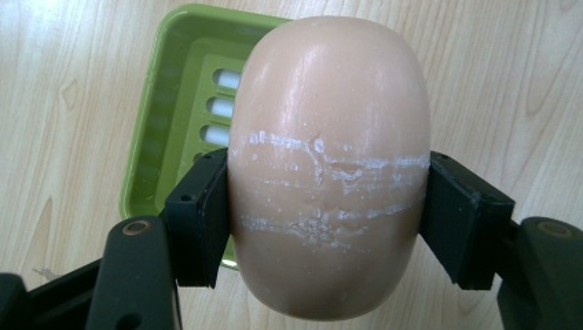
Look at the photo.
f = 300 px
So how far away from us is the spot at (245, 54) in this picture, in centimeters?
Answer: Depth: 18.0 cm.
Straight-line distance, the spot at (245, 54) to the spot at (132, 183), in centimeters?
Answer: That's roughly 9.9 cm.
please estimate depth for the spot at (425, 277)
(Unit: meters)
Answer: It's roughly 0.173 m from the lens.
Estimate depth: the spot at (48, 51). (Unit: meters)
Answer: I'd estimate 0.213 m.
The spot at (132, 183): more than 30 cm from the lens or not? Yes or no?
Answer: No.
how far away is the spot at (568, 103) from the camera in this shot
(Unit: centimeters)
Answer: Approximately 16.3 cm.
